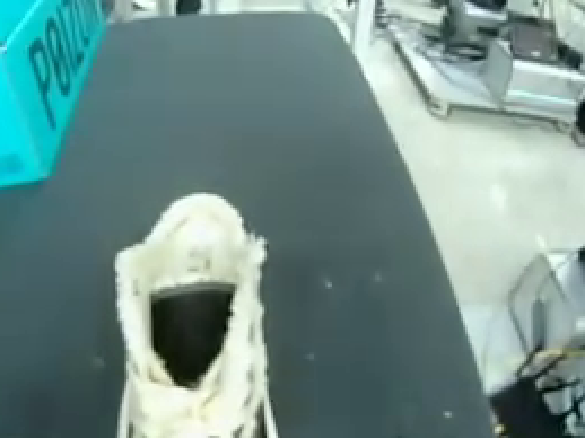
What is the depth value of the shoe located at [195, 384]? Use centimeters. approximately 24.3 centimeters
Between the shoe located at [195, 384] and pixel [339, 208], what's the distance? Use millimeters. approximately 243 millimeters
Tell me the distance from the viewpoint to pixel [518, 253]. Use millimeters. approximately 1444 millimeters
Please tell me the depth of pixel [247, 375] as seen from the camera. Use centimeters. approximately 24.4 centimeters
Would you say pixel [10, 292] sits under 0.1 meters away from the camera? no
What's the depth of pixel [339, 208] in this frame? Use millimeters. approximately 443 millimeters
